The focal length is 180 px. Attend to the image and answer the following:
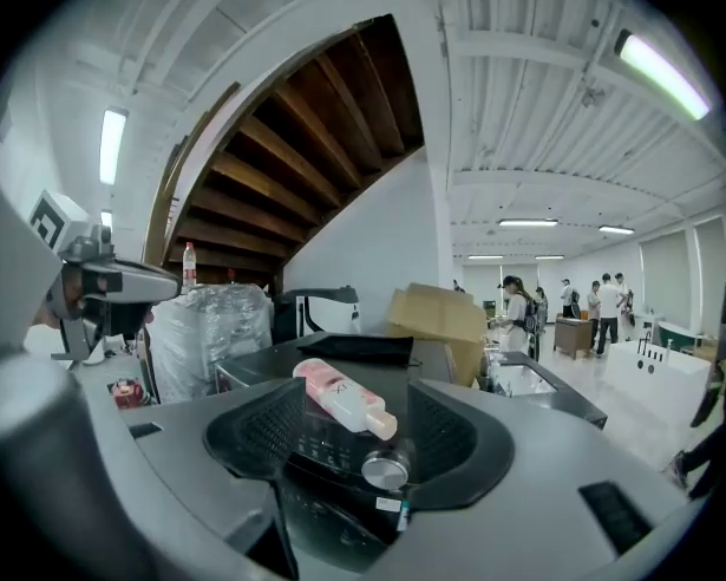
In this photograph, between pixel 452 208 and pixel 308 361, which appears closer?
pixel 308 361

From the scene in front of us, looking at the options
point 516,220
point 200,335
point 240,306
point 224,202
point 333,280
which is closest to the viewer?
point 200,335

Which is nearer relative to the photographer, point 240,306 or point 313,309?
point 240,306

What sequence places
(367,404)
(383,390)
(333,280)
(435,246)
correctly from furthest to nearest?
(333,280) → (435,246) → (383,390) → (367,404)

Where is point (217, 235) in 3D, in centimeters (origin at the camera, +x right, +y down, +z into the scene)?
(-114.6, -43.4, 114.0)

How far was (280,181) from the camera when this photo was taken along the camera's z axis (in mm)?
1175

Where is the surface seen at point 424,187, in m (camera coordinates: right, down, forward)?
(0.589, -0.989, 1.517)

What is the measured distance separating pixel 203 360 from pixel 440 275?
68.24 inches

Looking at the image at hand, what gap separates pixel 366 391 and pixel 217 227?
1.596 m

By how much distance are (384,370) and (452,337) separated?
59.5 cm

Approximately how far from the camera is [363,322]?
5.681ft

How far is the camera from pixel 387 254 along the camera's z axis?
5.404ft

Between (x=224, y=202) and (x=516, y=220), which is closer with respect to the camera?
(x=224, y=202)

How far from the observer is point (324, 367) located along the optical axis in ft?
1.006

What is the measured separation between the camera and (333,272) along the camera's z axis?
181.3cm

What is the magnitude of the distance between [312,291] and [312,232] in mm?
800

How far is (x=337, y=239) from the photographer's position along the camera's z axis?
5.823ft

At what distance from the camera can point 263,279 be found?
1999mm

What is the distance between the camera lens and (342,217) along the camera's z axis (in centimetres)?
173.6

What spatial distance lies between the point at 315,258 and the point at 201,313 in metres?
1.377

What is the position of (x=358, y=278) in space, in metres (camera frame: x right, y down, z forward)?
(-0.046, -0.122, 1.738)

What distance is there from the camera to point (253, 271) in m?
1.742

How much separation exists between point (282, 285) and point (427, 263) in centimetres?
166.7
